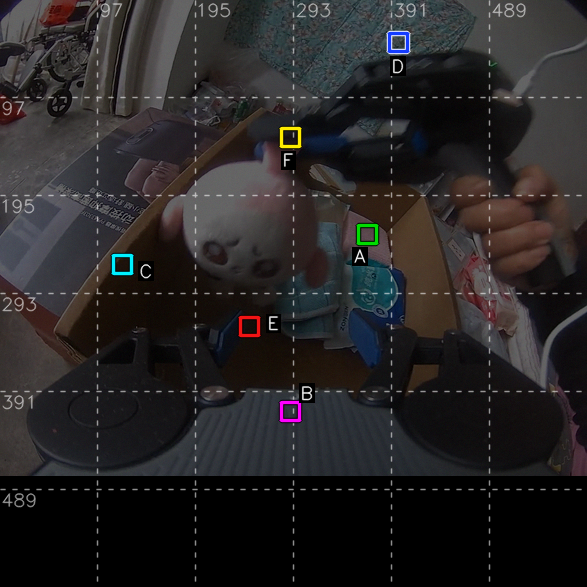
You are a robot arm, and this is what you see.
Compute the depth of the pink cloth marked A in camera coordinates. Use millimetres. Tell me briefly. The pink cloth marked A sits about 411 millimeters away.
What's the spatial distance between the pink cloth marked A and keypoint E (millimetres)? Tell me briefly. I'd say 238 millimeters.
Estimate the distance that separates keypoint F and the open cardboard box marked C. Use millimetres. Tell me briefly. Estimated: 129 millimeters.
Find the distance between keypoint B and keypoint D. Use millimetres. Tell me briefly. About 1896 millimeters.
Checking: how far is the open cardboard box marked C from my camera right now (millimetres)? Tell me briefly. 141 millimeters from the camera.
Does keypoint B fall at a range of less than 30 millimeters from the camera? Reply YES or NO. NO.
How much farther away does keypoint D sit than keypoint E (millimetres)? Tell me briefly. The gap is 986 millimeters.
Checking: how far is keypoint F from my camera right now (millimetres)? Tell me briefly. The depth is 160 millimeters.
